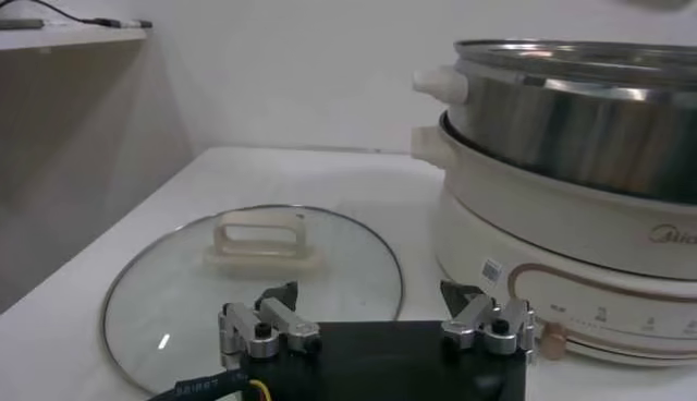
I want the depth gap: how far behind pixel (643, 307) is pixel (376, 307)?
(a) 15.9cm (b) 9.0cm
(b)
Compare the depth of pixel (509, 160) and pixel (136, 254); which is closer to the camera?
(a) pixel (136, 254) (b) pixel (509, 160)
(b)
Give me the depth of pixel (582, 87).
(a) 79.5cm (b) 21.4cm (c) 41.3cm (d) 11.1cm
(b)
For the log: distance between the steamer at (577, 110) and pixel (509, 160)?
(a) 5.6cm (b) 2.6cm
(a)
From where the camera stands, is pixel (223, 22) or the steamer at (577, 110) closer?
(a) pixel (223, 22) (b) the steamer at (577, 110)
(b)
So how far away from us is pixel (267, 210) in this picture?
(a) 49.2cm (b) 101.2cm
(a)
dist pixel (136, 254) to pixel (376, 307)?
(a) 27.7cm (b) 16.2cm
(a)
